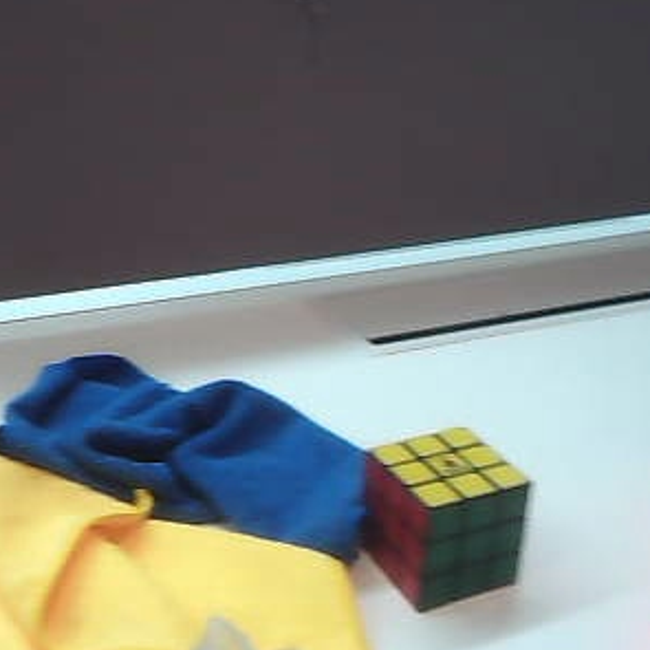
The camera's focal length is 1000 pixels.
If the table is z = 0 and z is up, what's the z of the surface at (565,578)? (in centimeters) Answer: About 0.0 centimeters
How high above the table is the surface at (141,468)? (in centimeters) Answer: About 3.2 centimeters
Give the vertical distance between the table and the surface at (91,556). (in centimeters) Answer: About 2.4 centimeters
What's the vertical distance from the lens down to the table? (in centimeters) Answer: About 31.0 centimeters
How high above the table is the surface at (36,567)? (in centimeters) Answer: About 2.7 centimeters
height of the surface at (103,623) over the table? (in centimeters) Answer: About 1.8 centimeters
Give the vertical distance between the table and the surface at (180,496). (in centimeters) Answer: About 1.6 centimeters
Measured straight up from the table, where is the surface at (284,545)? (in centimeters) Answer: About 2.0 centimeters
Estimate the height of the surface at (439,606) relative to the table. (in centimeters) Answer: About 0.0 centimeters
